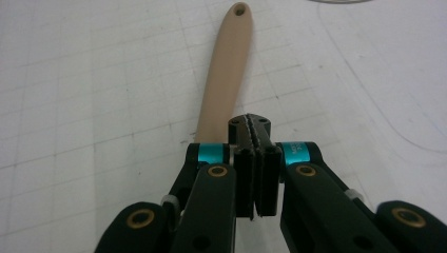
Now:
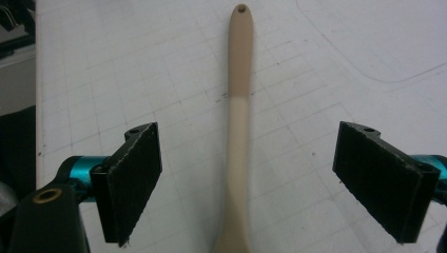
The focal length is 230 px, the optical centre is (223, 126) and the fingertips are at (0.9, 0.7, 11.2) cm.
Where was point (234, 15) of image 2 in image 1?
[228, 16]
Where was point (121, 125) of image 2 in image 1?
[48, 158]
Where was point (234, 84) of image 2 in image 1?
[207, 119]
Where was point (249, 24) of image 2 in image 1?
[246, 32]
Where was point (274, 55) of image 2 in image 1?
[274, 83]
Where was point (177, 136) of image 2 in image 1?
[117, 188]
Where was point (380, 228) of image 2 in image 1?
out of view
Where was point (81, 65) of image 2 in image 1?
[20, 60]
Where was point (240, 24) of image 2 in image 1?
[233, 31]
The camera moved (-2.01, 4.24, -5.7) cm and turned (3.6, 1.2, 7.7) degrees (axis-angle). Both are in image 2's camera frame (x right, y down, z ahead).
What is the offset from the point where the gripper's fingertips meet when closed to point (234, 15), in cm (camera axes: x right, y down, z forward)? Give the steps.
In image 1: (228, 16)
Lens distortion: small
Without the rotation = (228, 16) rotated by (-3.6, -1.2, -7.7) degrees = (210, 34)
Parallax in x = 210 - 234 = -24 px
Pixels from centre = 210 - 223 = -13 px
Depth = (focal length × move right - pixels from centre × move ahead) / parallax = (230 × (-2.01) - (-13) × (-5.7)) / (-24) = (-462.3 - 74.1) / (-24) = -536.4 / (-24) = 22.3 cm
Right of the camera = (x - centre x) × depth / focal length = (234 - 223) × 22.3 / 230 = 1.1 cm
Down from the camera = (y - centre y) × depth / focal length = (15 - 126) × 22.3 / 230 = -10.8 cm
From the fingertips = (right, down, depth) - fingertips = (1.1, -10.8, 22.3) - (0.9, 0.7, 11.2) = (0.2, -11.5, 11.1) cm
Between the fingers? no
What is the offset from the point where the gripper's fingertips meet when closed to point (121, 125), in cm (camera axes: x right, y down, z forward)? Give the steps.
In image 1: (48, 158)
Lens distortion: small
Without the rotation = (48, 158) rotated by (-3.6, -1.2, -7.7) degrees = (45, 198)
Parallax in x = 45 - 121 = -76 px
Pixels from centre = 45 - 223 = -178 px
Depth = (focal length × move right - pixels from centre × move ahead) / parallax = (230 × (-2.01) - (-178) × (-5.7)) / (-76) = (-462.3 - 1014.6) / (-76) = -1476.9 / (-76) = 19.4 cm
Right of the camera = (x - centre x) × depth / focal length = (121 - 223) × 19.4 / 230 = -8.6 cm
Down from the camera = (y - centre y) × depth / focal length = (125 - 126) × 19.4 / 230 = -0.1 cm
From the fingertips = (right, down, depth) - fingertips = (-8.6, -0.1, 19.4) - (0.9, 0.7, 11.2) = (-9.5, -0.8, 8.2) cm
Between the fingers? no
